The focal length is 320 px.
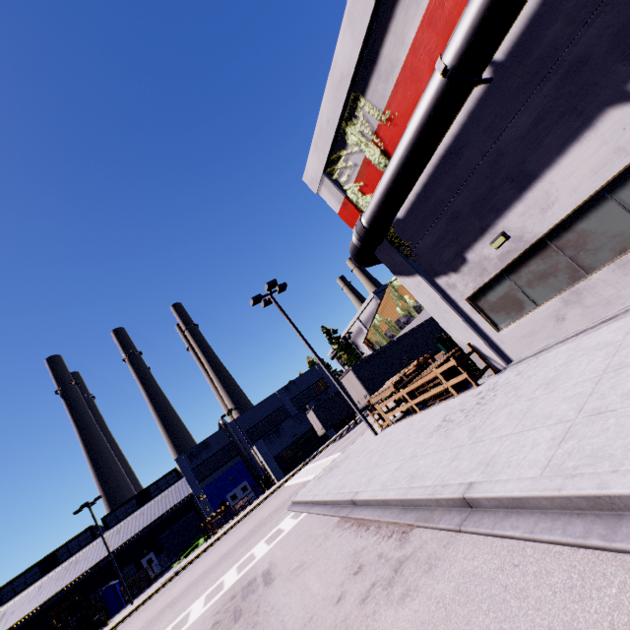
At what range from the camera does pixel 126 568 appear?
1587 inches

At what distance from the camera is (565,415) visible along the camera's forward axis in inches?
192

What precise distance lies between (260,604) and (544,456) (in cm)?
760

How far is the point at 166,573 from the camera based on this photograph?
34906 mm

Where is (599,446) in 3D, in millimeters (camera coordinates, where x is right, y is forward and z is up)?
(3380, 3736, -1559)

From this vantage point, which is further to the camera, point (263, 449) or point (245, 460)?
point (245, 460)

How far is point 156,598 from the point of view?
2338 cm

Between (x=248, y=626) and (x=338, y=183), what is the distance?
13905 mm

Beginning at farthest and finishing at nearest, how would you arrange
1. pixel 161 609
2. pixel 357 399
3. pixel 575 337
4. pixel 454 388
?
pixel 357 399 → pixel 161 609 → pixel 454 388 → pixel 575 337

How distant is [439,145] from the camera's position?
8547mm

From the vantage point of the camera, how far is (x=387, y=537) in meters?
6.12

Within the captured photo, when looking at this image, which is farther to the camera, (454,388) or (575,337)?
(454,388)

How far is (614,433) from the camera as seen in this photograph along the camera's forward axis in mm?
3752

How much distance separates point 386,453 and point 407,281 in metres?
6.34

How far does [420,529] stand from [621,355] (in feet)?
14.9

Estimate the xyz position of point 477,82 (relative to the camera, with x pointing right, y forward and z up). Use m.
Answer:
(3.71, 7.18, 5.30)

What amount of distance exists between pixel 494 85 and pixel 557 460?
8.25m

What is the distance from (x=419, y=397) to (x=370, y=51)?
1199cm

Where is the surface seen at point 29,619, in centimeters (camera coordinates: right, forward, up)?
(-3277, 3609, -3491)

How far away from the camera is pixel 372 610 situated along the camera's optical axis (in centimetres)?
449

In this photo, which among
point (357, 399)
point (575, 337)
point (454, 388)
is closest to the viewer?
point (575, 337)

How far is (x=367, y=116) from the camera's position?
34.6ft

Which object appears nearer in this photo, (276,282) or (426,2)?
(426,2)
